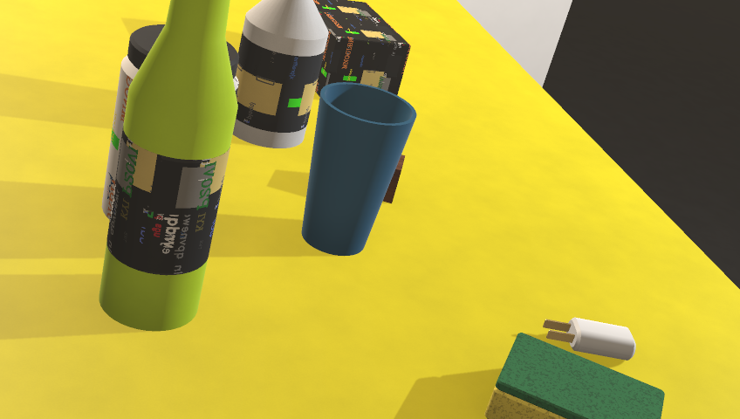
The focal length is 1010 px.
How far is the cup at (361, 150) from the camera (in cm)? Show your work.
True span ≈ 12.2 cm
Endpoints: (347, 255), (370, 85)
Span in the image = sqrt((370 - 347)^2 + (255 - 85)^2) = 172 px
Distance = focal length * true span / span in the image = 1010 * 12.2 / 172 = 71.6 cm
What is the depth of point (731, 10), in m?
5.081
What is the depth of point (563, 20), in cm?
282.0
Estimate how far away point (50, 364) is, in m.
0.548
